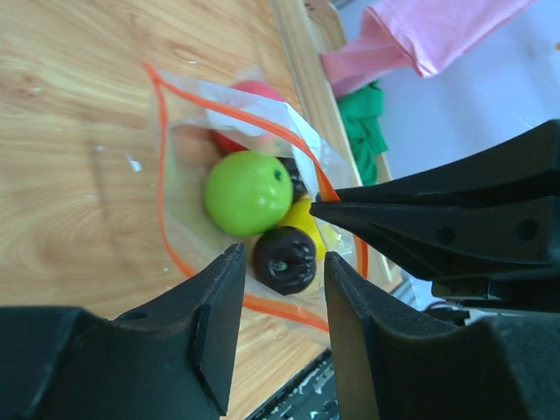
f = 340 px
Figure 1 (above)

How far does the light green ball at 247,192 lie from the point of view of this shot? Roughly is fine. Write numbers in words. Twenty-nine centimetres
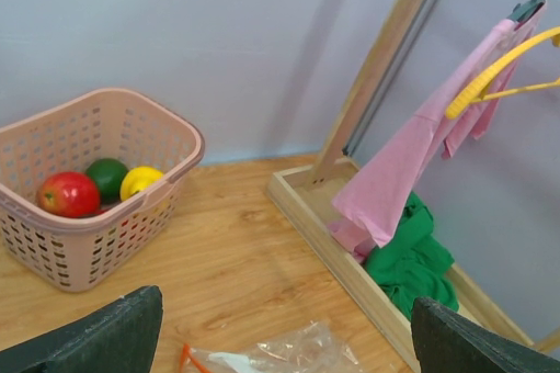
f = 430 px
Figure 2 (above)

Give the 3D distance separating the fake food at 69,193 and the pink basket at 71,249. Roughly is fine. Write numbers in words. Fourteen centimetres
